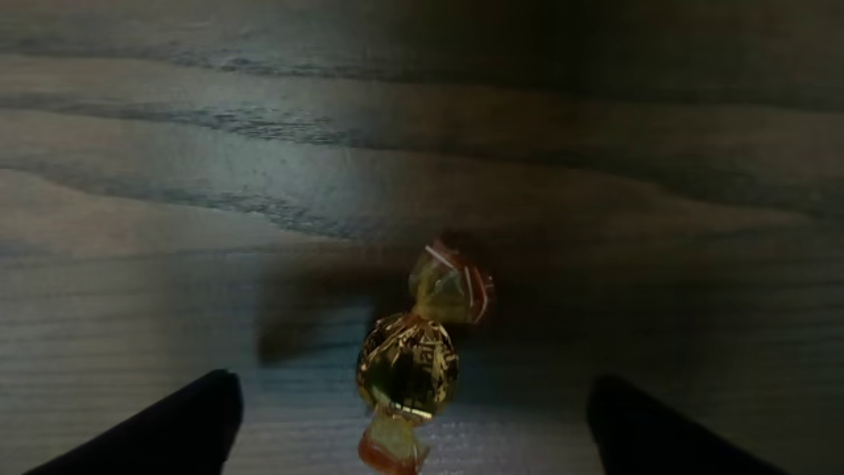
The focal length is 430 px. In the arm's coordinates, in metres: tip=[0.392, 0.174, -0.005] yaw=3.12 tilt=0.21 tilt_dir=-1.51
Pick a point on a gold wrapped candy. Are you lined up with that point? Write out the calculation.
Gold wrapped candy: pixel (412, 359)
Going straight down, the gripper lands at: (420, 374)
Offset right in the image ~ -0.001 m
Offset up in the image ~ 0.007 m
Image right, in the arm's axes = (cos(yaw), sin(yaw)) = (cos(3.12), sin(3.12)) = (-1.000, 0.022)
Image up, in the arm's axes = (-sin(yaw), cos(yaw)) = (-0.022, -1.000)
Move = offset right * image right + offset up * image up = -0.001 * (-1.000, 0.022) + 0.007 * (-0.022, -1.000) = (0.001, -0.007) m
Target = tip + move = (0.392, 0.174) + (0.001, -0.007) = (0.393, 0.167) m
Length of the move = sqrt(0.001**2 + (-0.007)**2) = 0.007 m
Lined up (within 0.02 m)? 0.007 < 0.02, so yes
